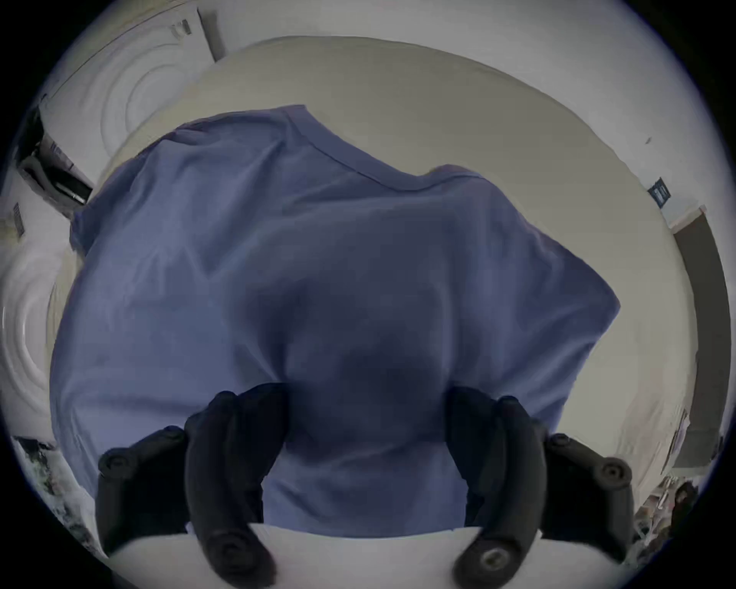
camera depth of pixel <557, 334>:
115 mm
pixel <424, 117> range from camera:
172 mm
distance pixel <557, 334> to pixel <409, 265>:
121 mm
sensor-to-pixel <512, 329> distance:
120 mm
pixel <424, 117> to pixel <367, 292> dist:
199 mm
pixel <392, 155> vs pixel <444, 283> farther:
pixel <392, 155>
distance from camera to pixel <409, 265>:
119 mm
